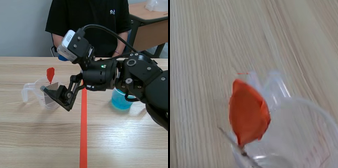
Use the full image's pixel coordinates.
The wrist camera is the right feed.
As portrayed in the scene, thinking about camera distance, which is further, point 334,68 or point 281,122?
point 334,68

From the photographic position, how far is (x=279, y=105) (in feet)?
0.824

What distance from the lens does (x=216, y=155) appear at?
0.292 m

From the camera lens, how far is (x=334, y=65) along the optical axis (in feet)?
1.375

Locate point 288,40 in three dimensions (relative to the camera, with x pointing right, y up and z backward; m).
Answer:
(0.054, 0.067, -0.440)

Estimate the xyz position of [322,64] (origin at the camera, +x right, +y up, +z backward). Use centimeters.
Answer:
(10.3, 2.9, -41.5)

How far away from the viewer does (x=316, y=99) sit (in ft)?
1.202

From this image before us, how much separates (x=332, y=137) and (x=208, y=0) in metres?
0.327

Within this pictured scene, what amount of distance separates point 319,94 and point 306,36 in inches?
4.78

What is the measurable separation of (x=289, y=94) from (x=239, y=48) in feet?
0.567

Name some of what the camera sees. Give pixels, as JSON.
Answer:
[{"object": "clear plastic measuring cup", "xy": [306, 166]}]

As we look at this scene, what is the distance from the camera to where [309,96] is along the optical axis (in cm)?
36.8

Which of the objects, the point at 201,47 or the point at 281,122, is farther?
the point at 201,47

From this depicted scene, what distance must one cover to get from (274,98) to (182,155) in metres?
0.112

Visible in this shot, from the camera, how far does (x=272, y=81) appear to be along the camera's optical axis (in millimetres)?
266

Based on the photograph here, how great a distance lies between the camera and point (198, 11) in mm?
446

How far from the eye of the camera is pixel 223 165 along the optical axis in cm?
28.6

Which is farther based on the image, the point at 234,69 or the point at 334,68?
the point at 334,68
